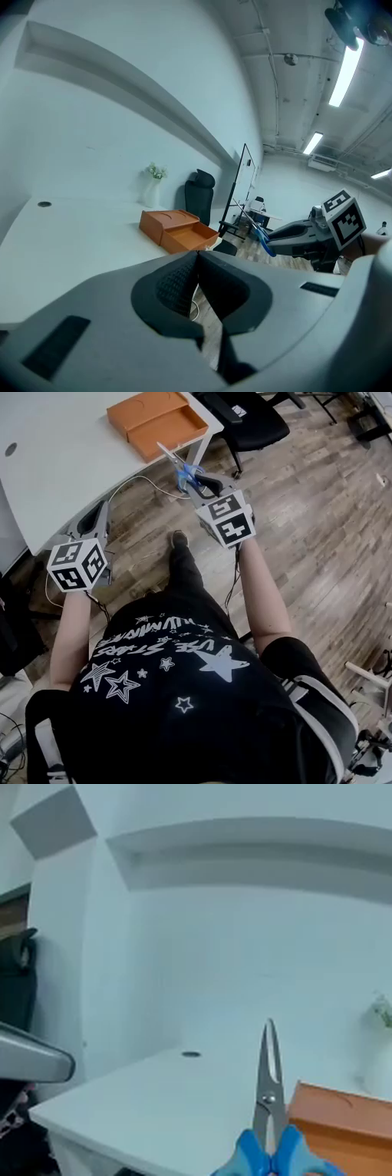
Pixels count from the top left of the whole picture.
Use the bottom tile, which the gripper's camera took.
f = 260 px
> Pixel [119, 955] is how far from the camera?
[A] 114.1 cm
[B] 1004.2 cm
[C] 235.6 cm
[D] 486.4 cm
[A] 114.1 cm
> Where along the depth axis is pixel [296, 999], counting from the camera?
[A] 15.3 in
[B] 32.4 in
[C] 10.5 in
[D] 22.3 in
[B] 32.4 in
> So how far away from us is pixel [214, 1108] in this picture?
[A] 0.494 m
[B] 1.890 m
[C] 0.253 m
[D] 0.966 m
[A] 0.494 m
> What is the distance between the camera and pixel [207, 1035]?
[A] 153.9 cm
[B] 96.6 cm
[B] 96.6 cm
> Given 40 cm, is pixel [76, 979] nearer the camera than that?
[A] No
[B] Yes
[A] No
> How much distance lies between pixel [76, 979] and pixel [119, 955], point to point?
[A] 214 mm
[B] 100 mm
[A] 214 mm
